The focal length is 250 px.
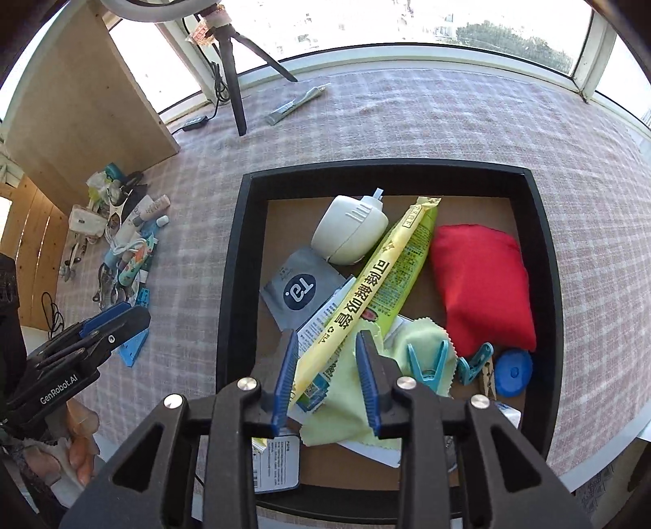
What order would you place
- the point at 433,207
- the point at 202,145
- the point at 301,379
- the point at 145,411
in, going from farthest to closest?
the point at 202,145, the point at 145,411, the point at 433,207, the point at 301,379

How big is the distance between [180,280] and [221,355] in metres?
0.147

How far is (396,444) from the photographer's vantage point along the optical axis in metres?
0.163

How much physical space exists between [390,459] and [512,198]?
11.74 inches

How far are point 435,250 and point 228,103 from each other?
46.9 centimetres

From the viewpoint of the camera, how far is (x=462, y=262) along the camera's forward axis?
0.612 ft

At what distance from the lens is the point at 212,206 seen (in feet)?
1.030

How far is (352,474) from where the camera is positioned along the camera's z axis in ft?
0.631

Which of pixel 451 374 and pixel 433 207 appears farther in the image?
pixel 433 207

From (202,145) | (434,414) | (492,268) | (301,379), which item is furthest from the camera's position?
(202,145)

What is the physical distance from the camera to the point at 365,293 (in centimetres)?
17.9

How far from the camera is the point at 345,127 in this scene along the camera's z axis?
30.5cm

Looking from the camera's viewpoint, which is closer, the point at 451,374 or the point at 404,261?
the point at 451,374

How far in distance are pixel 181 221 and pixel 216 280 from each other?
122mm

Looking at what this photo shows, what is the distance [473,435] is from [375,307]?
0.136 m

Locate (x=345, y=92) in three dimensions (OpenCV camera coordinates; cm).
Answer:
(3.0, -28.7, 32.8)

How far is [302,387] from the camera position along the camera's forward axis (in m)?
0.157

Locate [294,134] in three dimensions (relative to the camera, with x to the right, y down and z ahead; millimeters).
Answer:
(-45, -197, 319)

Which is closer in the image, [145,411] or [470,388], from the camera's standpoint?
[470,388]

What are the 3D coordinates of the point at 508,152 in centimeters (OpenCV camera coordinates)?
(25.1, -16.3, 24.8)

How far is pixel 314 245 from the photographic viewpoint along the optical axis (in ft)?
0.720

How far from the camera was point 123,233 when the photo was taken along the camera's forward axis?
318 millimetres

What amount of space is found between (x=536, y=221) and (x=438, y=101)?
23.9cm
